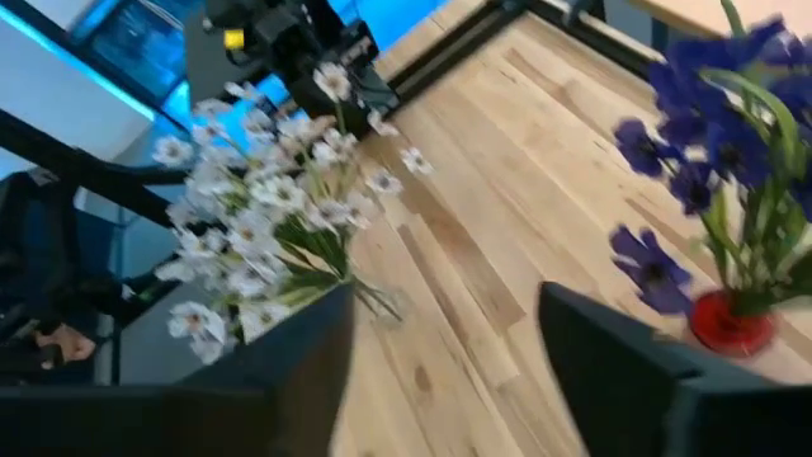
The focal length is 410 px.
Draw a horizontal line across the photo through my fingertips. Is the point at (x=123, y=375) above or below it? In the photo, the point at (x=123, y=375) is below the fingertips.
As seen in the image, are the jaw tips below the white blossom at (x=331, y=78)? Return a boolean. True.
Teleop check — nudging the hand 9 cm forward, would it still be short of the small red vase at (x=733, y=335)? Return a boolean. true
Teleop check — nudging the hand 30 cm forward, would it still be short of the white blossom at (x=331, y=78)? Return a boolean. true
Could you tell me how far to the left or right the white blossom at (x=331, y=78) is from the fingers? To be in line with the white blossom at (x=331, y=78), the fingertips should slide 10.7 cm to the left.
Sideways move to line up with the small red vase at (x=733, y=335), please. To line the gripper up with the small red vase at (x=733, y=335), it needs to move 23.9 cm to the right.
